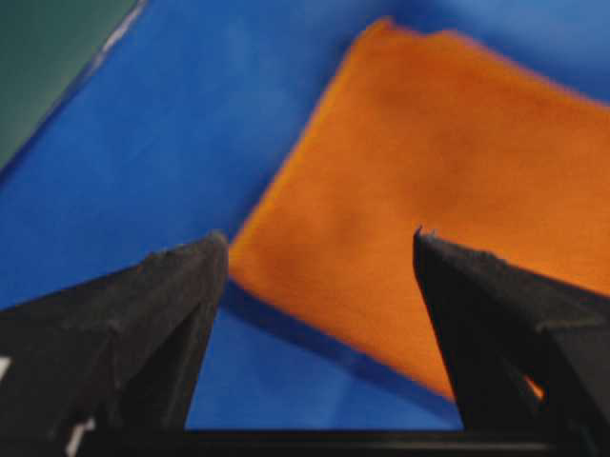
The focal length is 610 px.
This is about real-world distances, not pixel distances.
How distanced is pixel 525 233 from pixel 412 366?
7.2cm

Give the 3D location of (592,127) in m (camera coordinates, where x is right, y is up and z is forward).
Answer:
(0.130, 0.043, 0.263)

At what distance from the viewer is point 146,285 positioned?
116 millimetres

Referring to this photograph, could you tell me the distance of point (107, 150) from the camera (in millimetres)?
277

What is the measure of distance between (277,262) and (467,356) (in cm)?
12.1

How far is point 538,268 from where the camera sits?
0.238 m

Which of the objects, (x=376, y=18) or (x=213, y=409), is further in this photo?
(x=376, y=18)

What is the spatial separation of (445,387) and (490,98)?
0.433 ft

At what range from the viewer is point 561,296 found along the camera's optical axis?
0.352ft

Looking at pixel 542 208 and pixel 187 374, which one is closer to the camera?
pixel 187 374

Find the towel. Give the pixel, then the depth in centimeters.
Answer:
[429, 171], 25.9 centimeters

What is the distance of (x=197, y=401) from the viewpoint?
0.732ft

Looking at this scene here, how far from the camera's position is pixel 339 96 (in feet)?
0.914

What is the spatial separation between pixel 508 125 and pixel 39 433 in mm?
235

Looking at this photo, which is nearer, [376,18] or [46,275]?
[46,275]

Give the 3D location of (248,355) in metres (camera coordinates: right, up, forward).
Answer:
(-0.018, -0.050, 0.230)

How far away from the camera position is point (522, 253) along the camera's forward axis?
0.240 m

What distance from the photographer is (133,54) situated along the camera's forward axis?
0.302 m
